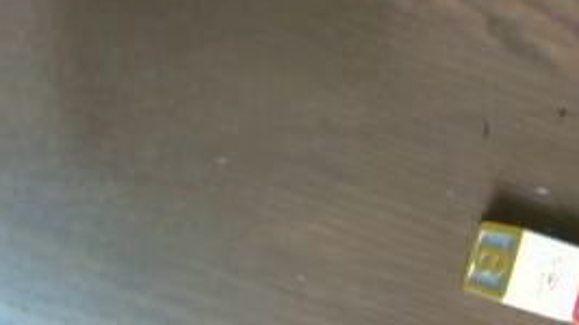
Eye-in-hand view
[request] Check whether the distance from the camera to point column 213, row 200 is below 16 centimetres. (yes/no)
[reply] No
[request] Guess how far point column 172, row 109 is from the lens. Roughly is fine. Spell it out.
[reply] Twenty-seven centimetres
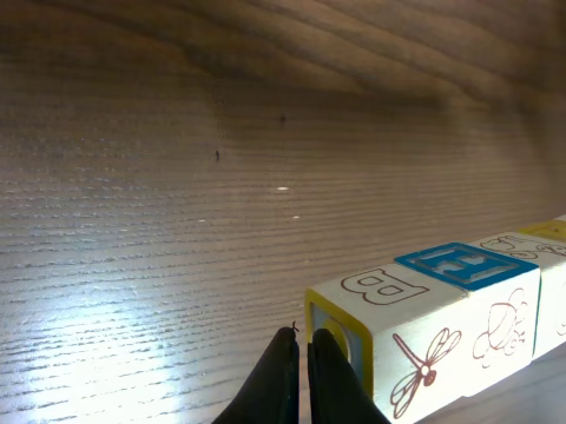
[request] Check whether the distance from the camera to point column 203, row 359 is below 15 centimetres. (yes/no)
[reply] No
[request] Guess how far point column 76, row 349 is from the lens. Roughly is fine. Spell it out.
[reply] Seventeen centimetres
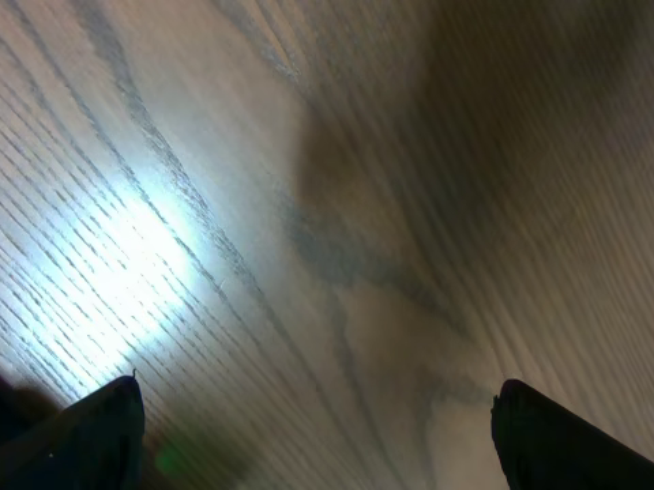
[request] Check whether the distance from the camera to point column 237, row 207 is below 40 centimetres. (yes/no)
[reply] Yes
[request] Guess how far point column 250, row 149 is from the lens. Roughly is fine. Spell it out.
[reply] Twenty centimetres
